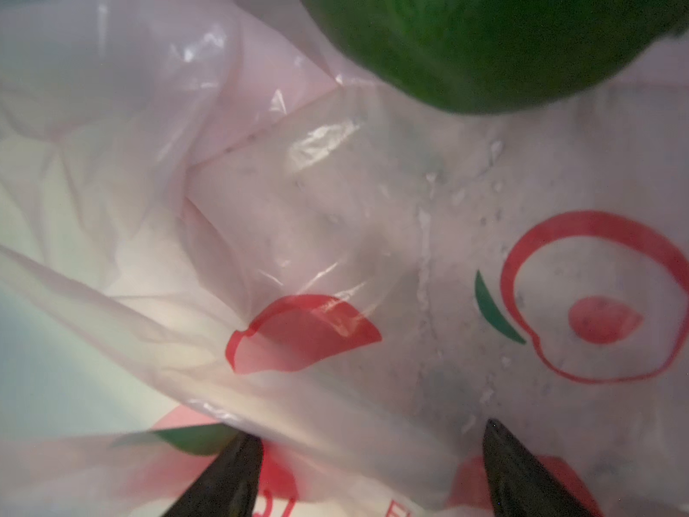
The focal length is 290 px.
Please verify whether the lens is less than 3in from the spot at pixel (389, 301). No
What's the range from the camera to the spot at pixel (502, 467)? 3in
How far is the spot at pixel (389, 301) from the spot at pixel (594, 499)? 3in
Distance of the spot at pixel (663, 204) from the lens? 3in
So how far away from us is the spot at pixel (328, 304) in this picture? 4in
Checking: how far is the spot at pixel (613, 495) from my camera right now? 3in
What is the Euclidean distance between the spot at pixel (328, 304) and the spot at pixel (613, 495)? 4in
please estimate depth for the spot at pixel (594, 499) 3in
